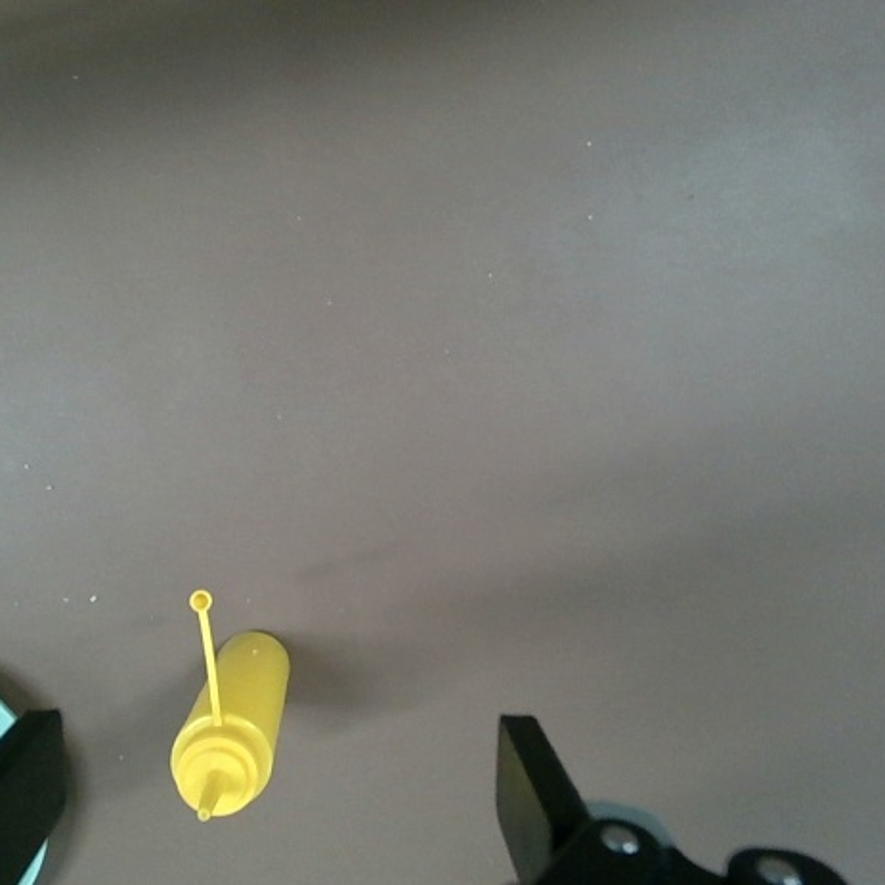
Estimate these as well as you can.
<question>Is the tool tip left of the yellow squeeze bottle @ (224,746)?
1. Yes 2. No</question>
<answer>2</answer>
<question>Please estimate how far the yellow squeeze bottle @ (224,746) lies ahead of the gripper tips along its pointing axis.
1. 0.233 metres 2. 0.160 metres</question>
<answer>2</answer>
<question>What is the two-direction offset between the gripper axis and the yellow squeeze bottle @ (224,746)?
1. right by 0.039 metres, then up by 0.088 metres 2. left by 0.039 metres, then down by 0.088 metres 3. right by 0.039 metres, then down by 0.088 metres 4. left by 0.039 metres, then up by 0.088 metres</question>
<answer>2</answer>
